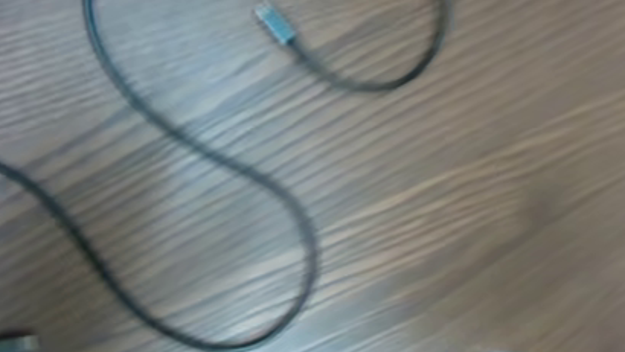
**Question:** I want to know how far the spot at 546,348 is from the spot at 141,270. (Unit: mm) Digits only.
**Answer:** 329

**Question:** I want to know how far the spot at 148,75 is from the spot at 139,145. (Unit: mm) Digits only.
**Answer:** 41

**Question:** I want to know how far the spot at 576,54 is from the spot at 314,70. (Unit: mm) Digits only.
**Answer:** 225

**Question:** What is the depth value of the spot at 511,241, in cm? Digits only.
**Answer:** 38.2

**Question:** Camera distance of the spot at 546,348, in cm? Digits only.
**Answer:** 39.8

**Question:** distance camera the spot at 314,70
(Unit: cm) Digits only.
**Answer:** 32.9

